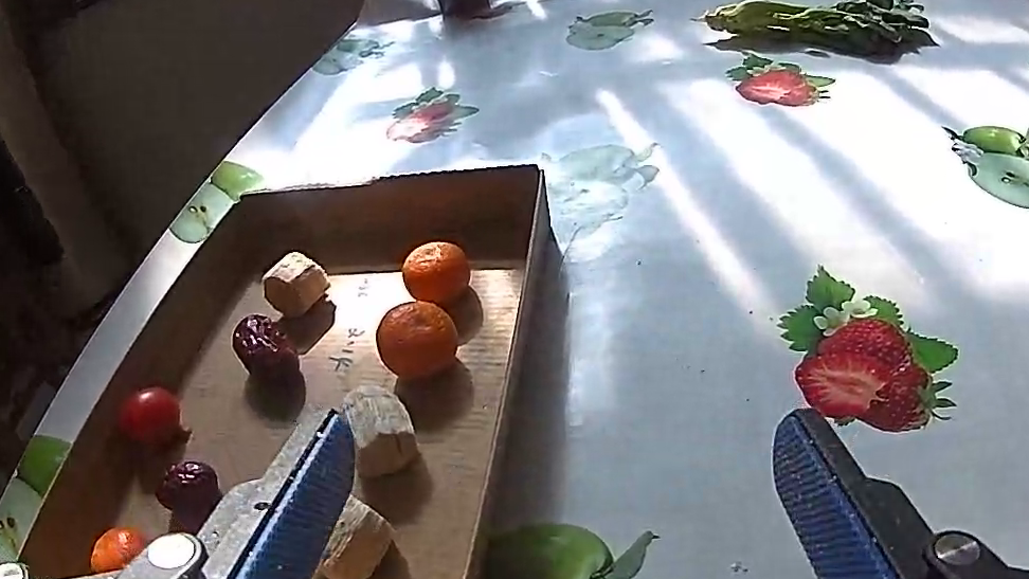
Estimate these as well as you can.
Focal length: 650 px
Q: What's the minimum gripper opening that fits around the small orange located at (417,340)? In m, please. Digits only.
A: 0.035
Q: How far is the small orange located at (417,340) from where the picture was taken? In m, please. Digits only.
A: 0.268
